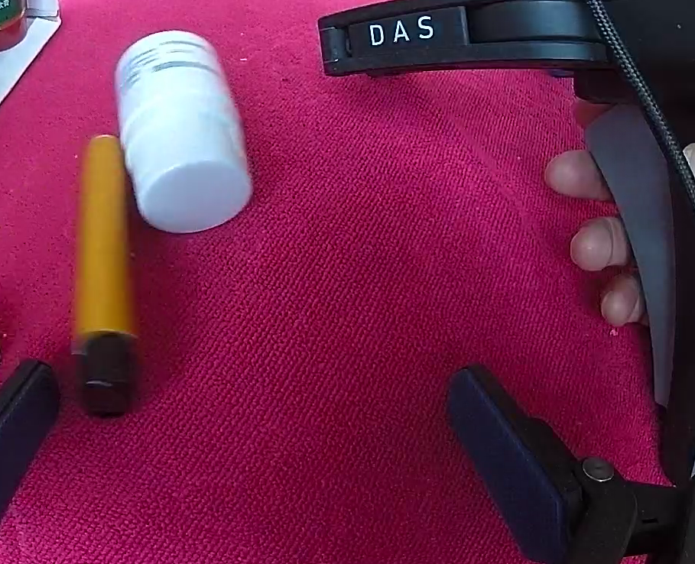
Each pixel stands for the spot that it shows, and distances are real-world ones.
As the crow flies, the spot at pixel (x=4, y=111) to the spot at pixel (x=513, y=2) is 18.9 centimetres.
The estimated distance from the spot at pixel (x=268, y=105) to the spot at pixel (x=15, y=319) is 11.8 centimetres.
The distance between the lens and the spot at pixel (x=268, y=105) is 16.8 centimetres.
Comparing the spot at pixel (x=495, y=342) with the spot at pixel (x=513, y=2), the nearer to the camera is the spot at pixel (x=513, y=2).
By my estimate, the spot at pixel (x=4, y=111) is 14.7 centimetres from the camera.
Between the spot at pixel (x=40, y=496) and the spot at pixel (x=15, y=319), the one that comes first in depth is the spot at pixel (x=40, y=496).
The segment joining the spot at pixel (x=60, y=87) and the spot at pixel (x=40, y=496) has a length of 16.1 centimetres.
